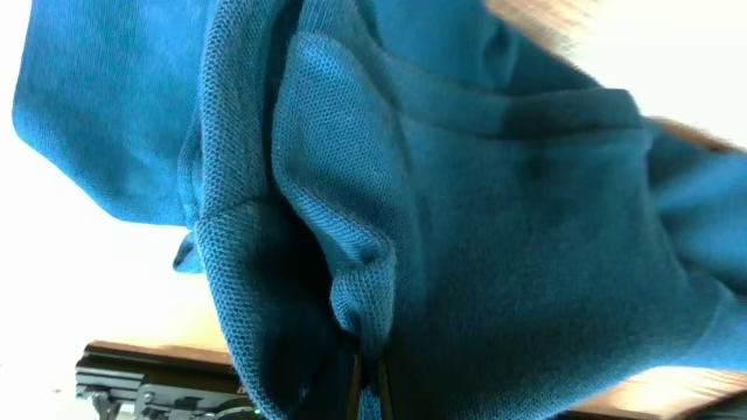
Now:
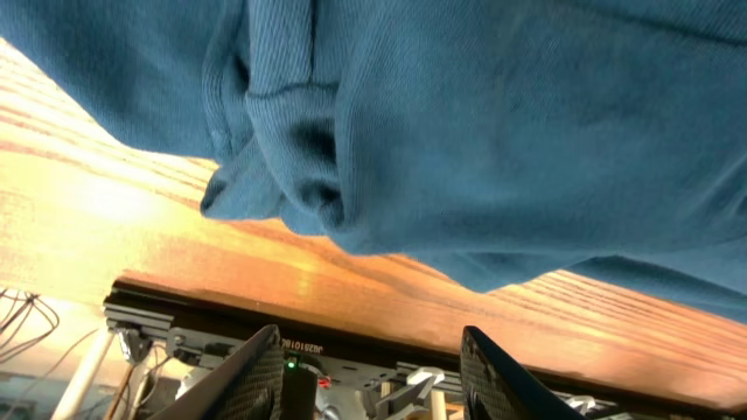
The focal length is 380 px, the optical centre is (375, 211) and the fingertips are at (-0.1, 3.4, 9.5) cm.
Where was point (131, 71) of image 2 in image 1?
[124, 165]
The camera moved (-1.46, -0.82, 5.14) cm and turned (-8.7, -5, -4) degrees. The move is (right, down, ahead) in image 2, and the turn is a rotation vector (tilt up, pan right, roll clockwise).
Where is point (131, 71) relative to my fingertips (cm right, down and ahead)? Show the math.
Same point in image 1: (124, 165)
Lens distortion: small
Corrected for the turn = (124, 165) rotated by (8.7, 5, 4) degrees = (168, 93)
Parallax in x = 168 - 131 = 37 px
Pixels from centre = 168 - 375 = -207 px
Depth = (focal length * move right - pixels from centre * move ahead) / parallax = (380 * (-1.46) - (-207) * 5.14) / 37 = (-554.8 - (-1063.98)) / 37 = 509.18 / 37 = 13.8 cm
Right of the camera = (x - centre x) * depth / focal length = (131 - 375) * 13.8 / 380 = -8.9 cm
Down from the camera = (y - centre y) * depth / focal length = (71 - 211) * 13.8 / 380 = -5.1 cm
From the fingertips = (right, down, depth) - fingertips = (-8.9, -5.1, 13.8) - (-0.1, 3.4, 9.5) = (-8.8, -8.5, 4.3) cm
Between the fingers? no
